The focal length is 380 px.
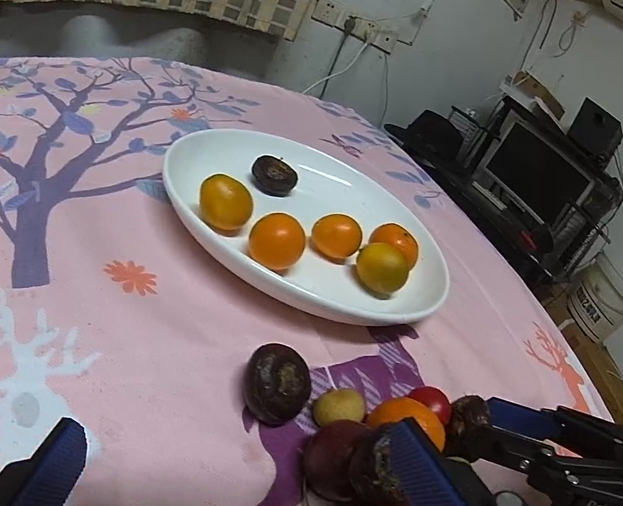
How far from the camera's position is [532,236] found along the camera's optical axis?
1076mm

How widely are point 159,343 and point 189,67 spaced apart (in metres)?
0.558

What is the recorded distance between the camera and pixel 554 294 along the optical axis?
120.9cm

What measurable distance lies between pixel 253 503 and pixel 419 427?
90 mm

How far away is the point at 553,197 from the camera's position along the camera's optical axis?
50.06 inches

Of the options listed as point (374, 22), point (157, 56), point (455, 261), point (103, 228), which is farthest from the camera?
point (374, 22)

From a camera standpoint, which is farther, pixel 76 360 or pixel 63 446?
pixel 76 360

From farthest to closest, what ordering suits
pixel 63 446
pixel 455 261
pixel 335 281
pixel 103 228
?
pixel 455 261, pixel 335 281, pixel 103 228, pixel 63 446

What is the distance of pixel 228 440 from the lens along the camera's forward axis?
0.159 meters

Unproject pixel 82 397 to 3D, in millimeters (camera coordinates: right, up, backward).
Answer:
(-101, -63, -139)

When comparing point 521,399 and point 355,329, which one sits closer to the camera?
point 355,329

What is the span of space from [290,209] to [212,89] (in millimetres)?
346

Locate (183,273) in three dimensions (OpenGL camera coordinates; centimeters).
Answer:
(-7.9, -1.2, -22.9)

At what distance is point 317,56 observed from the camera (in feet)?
3.775

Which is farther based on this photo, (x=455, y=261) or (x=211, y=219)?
(x=455, y=261)

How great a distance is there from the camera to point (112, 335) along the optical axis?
17.0cm

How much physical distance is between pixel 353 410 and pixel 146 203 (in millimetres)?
208

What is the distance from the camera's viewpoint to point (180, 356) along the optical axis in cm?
18.0

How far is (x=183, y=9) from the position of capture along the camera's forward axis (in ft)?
2.718

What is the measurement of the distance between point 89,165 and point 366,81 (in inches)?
47.31

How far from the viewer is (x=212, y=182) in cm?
25.3

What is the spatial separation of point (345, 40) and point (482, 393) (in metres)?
1.200

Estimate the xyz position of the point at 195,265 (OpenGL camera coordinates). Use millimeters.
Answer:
(-74, -7, -239)
